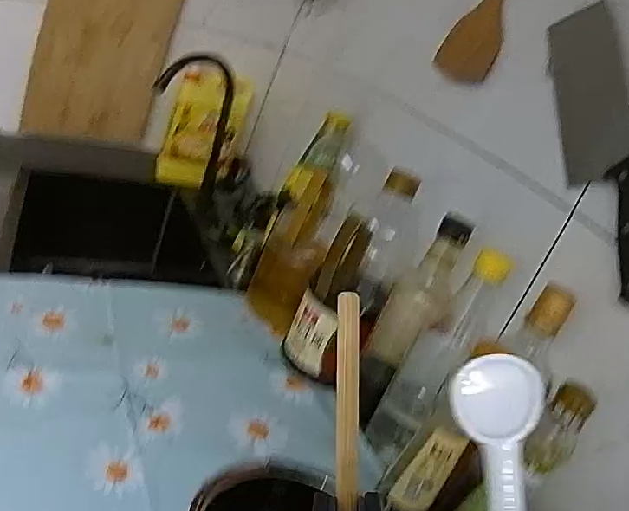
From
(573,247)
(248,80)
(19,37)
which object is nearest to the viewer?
(573,247)

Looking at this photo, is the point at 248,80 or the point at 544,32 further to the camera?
the point at 248,80

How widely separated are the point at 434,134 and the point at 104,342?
45.1 cm

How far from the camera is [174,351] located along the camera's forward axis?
1.918 ft

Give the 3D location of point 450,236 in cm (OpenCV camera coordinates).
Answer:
(13.1, -2.1, 50.9)

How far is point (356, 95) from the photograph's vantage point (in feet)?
2.637

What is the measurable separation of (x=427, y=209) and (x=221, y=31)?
25.44 inches

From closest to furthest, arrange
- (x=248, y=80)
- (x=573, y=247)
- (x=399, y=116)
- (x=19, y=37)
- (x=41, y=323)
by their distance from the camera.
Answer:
(x=573, y=247), (x=41, y=323), (x=399, y=116), (x=19, y=37), (x=248, y=80)

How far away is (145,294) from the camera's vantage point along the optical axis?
67.0 centimetres

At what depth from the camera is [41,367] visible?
484 millimetres

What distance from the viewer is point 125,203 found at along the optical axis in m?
1.023

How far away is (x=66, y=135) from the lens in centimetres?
97.0

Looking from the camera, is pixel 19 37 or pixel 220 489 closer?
pixel 220 489

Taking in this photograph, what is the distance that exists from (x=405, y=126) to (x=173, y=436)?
0.472m

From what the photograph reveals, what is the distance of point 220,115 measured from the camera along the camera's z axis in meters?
0.954

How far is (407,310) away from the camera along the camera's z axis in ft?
1.740

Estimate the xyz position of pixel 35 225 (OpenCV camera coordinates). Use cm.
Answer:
(-54.0, -8.3, 94.9)

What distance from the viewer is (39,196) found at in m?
0.931

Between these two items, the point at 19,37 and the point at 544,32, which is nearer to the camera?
the point at 544,32

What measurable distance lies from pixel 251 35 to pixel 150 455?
87.3 centimetres

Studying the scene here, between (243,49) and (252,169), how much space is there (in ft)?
0.846

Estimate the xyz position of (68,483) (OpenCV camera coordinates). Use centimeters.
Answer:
(-20.5, 17.4, 37.5)

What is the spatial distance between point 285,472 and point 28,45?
966mm
